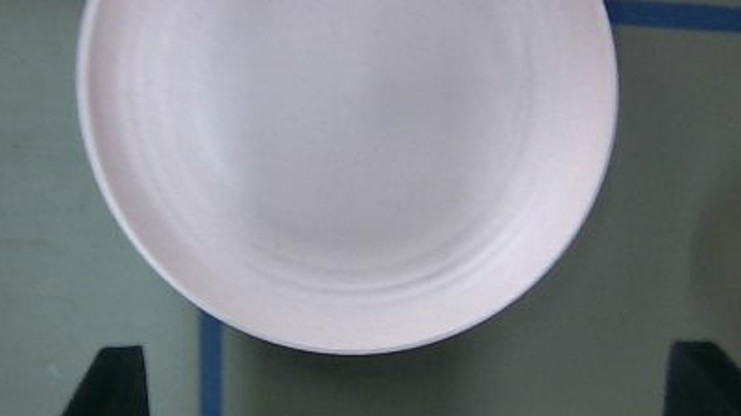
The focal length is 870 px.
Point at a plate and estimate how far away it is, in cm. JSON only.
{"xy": [350, 84], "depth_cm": 33.8}
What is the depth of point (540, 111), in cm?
33.7
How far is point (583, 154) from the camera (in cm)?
33.1
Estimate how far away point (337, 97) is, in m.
0.34
